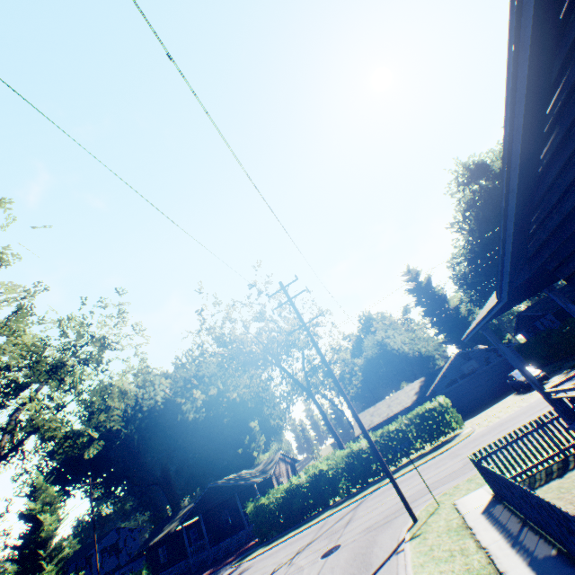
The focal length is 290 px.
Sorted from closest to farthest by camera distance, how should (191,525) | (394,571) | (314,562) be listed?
(394,571), (314,562), (191,525)

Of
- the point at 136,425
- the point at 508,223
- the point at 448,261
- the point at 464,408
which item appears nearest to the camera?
the point at 508,223

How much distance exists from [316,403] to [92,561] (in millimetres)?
48010

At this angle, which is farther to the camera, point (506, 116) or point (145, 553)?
point (145, 553)

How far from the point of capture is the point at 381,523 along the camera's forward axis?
1301cm

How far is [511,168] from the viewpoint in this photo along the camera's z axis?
4.46m

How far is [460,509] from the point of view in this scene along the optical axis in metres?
9.68

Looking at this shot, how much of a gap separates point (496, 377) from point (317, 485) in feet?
74.4

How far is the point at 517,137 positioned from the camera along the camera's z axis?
4078mm

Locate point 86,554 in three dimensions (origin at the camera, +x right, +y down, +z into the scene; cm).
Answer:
(-3309, 4404, 4738)

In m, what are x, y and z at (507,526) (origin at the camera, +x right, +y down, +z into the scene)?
(5.59, 6.09, 7.31)

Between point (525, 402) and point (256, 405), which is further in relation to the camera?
point (256, 405)

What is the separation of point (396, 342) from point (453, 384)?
110 feet

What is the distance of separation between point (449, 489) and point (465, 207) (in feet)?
183

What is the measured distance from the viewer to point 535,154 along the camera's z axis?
4.46 meters

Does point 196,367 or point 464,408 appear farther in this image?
point 196,367

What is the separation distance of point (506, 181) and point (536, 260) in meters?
2.27

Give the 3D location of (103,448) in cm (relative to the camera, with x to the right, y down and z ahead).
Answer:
(-3459, 3036, 5412)

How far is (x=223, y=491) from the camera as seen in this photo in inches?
1316

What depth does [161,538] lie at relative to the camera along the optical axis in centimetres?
3719

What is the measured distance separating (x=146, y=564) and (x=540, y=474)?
35.7 metres

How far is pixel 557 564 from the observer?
5.33 m

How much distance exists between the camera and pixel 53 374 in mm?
17594
